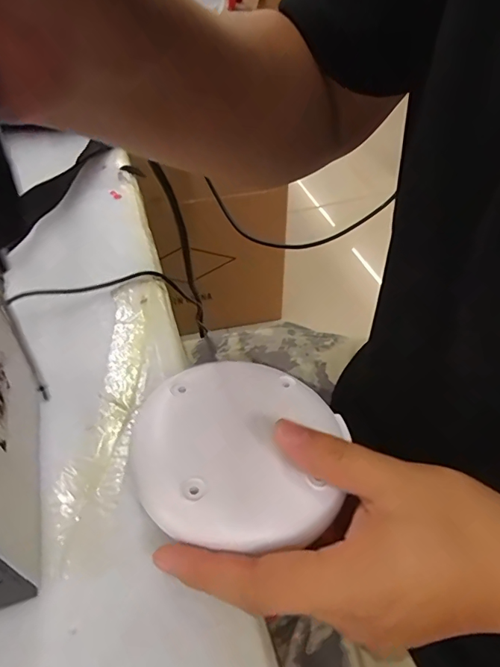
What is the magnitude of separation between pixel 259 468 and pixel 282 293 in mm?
1132

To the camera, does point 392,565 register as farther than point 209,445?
No

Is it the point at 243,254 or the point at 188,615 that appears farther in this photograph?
the point at 243,254

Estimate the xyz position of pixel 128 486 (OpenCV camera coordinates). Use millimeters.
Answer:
(-59, 75, 218)

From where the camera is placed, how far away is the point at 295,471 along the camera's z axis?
0.683 ft

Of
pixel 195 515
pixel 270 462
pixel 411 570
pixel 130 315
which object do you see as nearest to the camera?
pixel 411 570

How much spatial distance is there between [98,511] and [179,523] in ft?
0.154

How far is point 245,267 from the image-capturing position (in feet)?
3.961

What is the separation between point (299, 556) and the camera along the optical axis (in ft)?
0.579

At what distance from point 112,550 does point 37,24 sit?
7.71 inches

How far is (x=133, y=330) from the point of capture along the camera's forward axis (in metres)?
0.292

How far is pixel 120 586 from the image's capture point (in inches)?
7.46

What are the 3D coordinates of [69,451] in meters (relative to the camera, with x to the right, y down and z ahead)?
(-0.094, 0.061, 0.233)

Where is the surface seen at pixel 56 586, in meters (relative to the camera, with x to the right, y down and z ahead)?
(-0.082, 0.107, 0.188)

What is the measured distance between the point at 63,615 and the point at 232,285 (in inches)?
42.00

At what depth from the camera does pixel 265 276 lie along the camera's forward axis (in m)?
1.264

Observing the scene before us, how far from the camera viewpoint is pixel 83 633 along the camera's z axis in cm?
17.8

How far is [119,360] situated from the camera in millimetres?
275

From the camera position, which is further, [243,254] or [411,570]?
[243,254]

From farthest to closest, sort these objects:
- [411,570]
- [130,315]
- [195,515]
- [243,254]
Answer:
[243,254], [130,315], [195,515], [411,570]

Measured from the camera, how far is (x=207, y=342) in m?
0.524

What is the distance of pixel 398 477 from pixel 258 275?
108.2 cm

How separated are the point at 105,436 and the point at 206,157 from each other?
0.511 ft
